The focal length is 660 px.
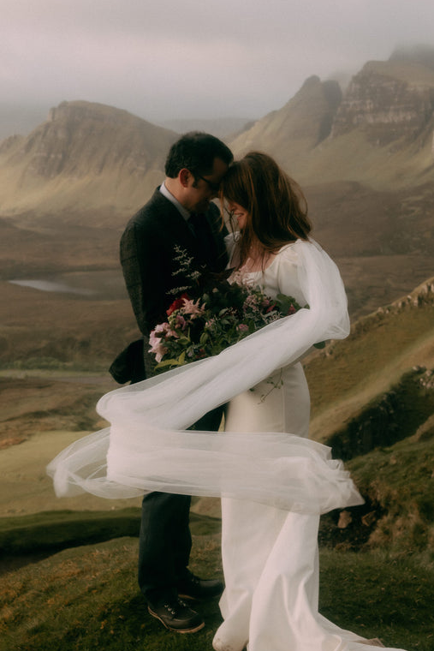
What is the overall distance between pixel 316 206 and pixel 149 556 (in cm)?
3274

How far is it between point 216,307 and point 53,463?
1293mm

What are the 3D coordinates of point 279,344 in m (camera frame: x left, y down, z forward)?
(-0.31, 0.10, 3.26)

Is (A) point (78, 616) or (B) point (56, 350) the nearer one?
(A) point (78, 616)

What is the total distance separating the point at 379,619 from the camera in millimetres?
4117

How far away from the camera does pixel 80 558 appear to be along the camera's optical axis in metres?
6.69

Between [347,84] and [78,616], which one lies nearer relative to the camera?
[78,616]

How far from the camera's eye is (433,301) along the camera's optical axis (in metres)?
13.9

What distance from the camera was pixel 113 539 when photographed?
9.28m

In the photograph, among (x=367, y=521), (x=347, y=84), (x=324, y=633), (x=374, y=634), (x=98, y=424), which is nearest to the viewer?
(x=324, y=633)

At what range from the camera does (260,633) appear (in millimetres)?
3242

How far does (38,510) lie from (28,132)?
55.6 metres

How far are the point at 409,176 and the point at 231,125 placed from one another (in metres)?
20.3

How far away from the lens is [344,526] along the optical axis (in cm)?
723

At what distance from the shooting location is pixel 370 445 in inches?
424

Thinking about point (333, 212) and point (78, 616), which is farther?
point (333, 212)

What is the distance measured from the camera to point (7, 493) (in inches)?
584

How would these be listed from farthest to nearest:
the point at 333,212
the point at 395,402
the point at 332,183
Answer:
the point at 332,183 → the point at 333,212 → the point at 395,402

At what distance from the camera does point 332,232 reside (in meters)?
33.1

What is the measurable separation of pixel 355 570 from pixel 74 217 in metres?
41.9

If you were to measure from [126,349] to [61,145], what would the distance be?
54.8 metres

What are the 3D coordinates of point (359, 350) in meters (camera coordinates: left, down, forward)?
(-2.95, 0.52, 13.55)

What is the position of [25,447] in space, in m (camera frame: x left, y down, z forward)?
(5.15, 3.28, 17.63)
